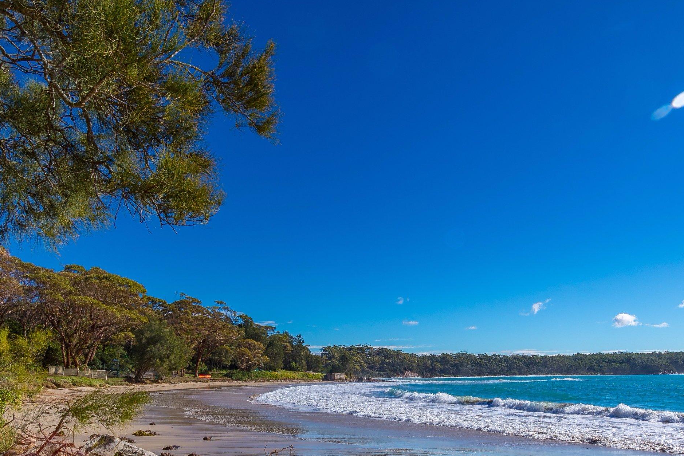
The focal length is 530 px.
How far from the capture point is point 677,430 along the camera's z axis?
520 inches

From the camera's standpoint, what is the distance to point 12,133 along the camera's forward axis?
17.1 feet

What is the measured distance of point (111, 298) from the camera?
123ft

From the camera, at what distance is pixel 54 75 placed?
4472mm

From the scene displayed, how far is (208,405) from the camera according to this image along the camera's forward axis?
21813mm

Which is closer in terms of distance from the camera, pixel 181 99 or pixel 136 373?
pixel 181 99

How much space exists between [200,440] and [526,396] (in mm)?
27019

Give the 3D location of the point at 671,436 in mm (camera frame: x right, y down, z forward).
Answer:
(7748, 4919, 11625)

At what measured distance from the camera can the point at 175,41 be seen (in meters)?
4.30

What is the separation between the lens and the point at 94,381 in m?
28.0

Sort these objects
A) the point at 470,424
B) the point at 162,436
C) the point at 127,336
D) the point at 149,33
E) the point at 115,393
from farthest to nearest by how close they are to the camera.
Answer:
the point at 127,336
the point at 470,424
the point at 162,436
the point at 115,393
the point at 149,33

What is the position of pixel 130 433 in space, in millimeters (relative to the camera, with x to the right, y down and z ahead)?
(-4452, 4417, 11218)

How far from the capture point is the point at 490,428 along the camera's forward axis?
46.4ft

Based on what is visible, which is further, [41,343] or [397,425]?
[397,425]

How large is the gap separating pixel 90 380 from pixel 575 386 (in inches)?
1619

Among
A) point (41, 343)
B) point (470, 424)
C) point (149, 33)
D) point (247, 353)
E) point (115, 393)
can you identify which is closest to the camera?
point (149, 33)

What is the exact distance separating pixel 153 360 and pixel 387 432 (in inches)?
1279

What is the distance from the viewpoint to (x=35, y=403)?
22.1 feet

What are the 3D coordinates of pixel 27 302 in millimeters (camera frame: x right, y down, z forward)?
(-18406, 4605, 32274)

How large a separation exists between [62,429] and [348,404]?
2096cm

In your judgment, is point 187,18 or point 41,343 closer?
point 187,18

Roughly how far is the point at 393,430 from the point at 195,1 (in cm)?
1206

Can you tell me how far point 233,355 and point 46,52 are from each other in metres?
60.8
